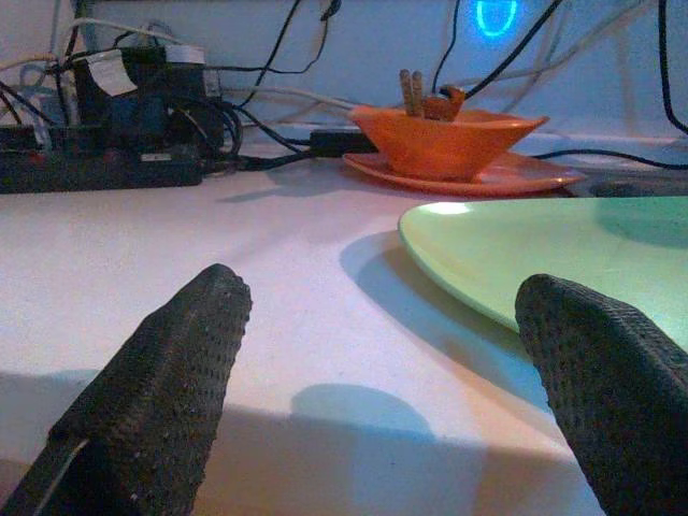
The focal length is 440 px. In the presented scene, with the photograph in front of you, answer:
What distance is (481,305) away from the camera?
156 millimetres

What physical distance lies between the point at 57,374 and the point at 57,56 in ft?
1.808

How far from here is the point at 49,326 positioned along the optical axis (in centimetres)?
18.0

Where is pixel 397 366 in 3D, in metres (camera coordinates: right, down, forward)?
(0.018, 0.037, 0.153)

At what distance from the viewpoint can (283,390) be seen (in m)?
0.142

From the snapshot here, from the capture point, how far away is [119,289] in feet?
0.689

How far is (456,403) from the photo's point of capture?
0.136 m

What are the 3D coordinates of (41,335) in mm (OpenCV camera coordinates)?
(-125, 29, 174)

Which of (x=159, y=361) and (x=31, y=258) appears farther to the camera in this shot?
(x=31, y=258)

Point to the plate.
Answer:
(559, 246)

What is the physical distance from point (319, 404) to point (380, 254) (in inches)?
4.83

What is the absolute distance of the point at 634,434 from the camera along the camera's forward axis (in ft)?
0.202

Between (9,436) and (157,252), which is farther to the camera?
(157,252)

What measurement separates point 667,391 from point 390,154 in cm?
38.7

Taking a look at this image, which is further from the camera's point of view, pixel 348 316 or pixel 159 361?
pixel 348 316

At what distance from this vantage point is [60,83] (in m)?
0.549

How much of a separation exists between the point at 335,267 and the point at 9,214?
272mm

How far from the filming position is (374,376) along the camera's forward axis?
5.83 inches
